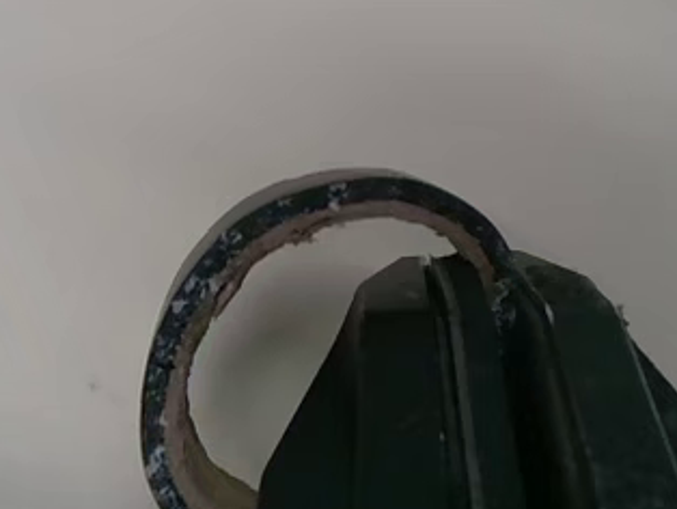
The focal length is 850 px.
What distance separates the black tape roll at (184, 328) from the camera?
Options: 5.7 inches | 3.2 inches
3.2 inches
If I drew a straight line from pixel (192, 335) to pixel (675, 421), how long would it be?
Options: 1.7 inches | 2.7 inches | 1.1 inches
1.7 inches
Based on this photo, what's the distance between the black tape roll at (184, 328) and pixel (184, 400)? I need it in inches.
0.3 inches
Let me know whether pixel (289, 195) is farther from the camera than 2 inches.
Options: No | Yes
Yes
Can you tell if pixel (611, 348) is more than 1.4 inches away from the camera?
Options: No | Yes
Yes
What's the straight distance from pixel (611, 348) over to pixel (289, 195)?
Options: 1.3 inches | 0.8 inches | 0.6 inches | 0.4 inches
1.3 inches
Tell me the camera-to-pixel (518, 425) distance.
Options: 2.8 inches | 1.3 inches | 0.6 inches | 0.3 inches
2.8 inches
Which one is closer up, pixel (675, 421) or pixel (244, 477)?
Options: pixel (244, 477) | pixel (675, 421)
pixel (675, 421)
